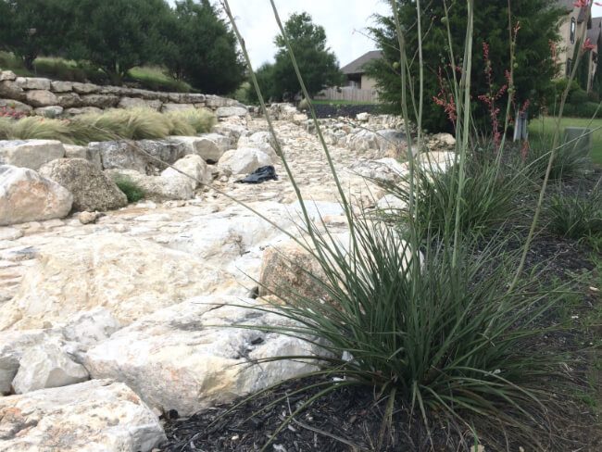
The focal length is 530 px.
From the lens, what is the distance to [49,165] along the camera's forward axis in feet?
19.5

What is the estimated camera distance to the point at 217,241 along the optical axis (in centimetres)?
404

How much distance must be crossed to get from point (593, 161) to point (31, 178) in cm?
672

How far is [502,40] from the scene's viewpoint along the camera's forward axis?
29.5 feet

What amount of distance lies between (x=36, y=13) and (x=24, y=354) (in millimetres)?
16417

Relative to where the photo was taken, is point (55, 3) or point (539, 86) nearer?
point (539, 86)

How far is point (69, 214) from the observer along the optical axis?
5.66 metres

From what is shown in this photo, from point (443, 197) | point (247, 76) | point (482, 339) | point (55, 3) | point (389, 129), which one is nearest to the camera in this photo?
point (482, 339)

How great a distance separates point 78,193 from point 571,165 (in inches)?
207

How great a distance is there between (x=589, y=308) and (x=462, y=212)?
35.3 inches

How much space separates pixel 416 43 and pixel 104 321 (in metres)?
8.52

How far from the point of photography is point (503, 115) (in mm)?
9242

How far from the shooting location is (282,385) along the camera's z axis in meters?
1.82

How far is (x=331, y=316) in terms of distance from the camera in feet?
6.20

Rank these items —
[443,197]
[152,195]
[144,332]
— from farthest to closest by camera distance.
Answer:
[152,195], [443,197], [144,332]

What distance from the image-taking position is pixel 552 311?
244cm

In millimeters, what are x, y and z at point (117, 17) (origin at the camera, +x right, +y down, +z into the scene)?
(-5709, -6486, 16547)

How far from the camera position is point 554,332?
7.47 feet

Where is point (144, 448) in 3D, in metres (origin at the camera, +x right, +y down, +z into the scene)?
(-0.45, 0.63, 1.51)

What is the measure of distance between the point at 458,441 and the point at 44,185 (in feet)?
16.6

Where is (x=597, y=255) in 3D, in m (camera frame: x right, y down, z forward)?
(1.86, 0.18, 3.34)

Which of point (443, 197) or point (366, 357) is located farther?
point (443, 197)

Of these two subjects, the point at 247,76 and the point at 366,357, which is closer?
the point at 366,357
